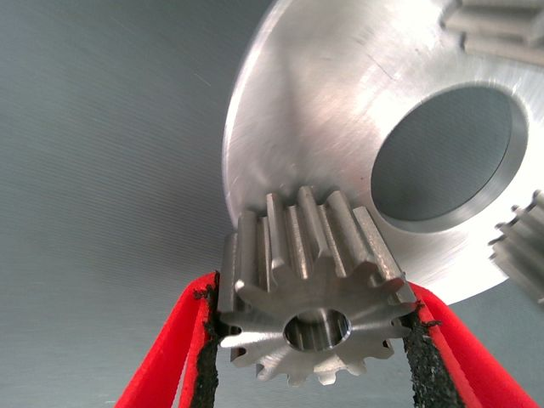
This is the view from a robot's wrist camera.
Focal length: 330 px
Input: depth of the larger gear at (x=314, y=293)
Give it in mm. Use a full sentence.
Output: The larger gear at (x=314, y=293) lies at roughly 75 mm from the camera.
Input: Would you say the spot at pixel (x=521, y=203) sits under 170 mm away from the camera? Answer yes or no.
Output: Yes.
Input: Determine whether the spot at pixel (x=188, y=380) or the plate at (x=323, y=110) is closer to the camera. Use a full sentence.
Output: Of the spot at pixel (x=188, y=380) and the plate at (x=323, y=110), the camera is closer to the spot at pixel (x=188, y=380).
Input: From where this photo was taken, how far away is the spot at pixel (x=38, y=100), in mm? Use a full sentence.
Output: The z-distance from the camera to the spot at pixel (x=38, y=100) is 85 mm.
Input: How far into the scene is the spot at pixel (x=294, y=289), counting from the camera, in mm? Use a full sentence.
Output: The distance from the camera to the spot at pixel (x=294, y=289) is 74 mm.
